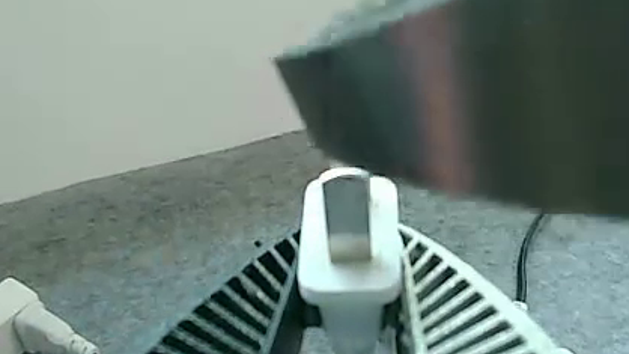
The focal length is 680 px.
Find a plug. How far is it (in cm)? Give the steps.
Pixel: (349, 255)
Opposite edges: (298, 283), (401, 283)
Size in the image = 401 − 298 = 103 px
Physical size ≈ 1.6 cm
Distance from the camera = focal length × physical size ÷ size in the image = 680 × 1.6 ÷ 103 = 10.6 cm
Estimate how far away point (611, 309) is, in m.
0.402
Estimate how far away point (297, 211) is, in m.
0.483
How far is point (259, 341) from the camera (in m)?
0.098
